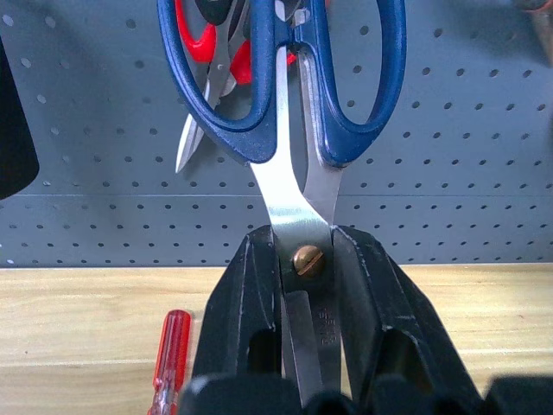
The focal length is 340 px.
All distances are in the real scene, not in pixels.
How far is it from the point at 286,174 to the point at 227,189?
20.3 centimetres

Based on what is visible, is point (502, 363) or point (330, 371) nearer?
point (330, 371)

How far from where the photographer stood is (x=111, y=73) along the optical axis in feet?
0.746

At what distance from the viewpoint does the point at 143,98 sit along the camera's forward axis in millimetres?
240

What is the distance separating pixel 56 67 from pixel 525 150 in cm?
35.7

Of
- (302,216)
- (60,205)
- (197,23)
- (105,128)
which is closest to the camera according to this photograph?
(302,216)

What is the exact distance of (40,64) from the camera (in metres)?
0.222

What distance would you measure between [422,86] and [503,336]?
23.1cm

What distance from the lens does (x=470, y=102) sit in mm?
250

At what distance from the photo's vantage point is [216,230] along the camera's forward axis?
32.6cm

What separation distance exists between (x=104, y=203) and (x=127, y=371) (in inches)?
5.60

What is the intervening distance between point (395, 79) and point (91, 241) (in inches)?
12.57

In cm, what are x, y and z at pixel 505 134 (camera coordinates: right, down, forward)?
(18.1, -6.0, 26.7)

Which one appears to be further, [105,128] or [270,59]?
[105,128]

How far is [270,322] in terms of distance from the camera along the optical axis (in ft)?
0.210

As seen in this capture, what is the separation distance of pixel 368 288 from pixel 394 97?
0.068 m

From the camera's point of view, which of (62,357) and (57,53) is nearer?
(57,53)

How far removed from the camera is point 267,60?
9.8 centimetres

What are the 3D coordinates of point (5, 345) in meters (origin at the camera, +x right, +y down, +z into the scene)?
(-0.224, 0.112, 0.277)

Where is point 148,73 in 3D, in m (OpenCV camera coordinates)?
(-0.087, -0.093, 0.228)

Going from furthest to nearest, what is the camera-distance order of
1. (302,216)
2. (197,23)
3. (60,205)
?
1. (60,205)
2. (197,23)
3. (302,216)

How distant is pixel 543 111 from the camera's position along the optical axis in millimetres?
255

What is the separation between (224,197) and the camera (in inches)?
11.80
